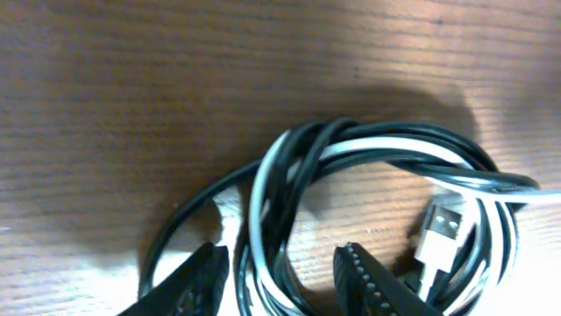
Along the gripper's own axes, the coil near 377,150 is offset from the fingertips by 3.3 cm right, 3.3 cm up and 1.6 cm forward.
The side offset from the fingertips to the white USB plug near 439,233 works out to 6.8 cm right.
In the gripper's forward direction, the gap from the tips to the white USB plug near 439,233 measures 2.4 cm.
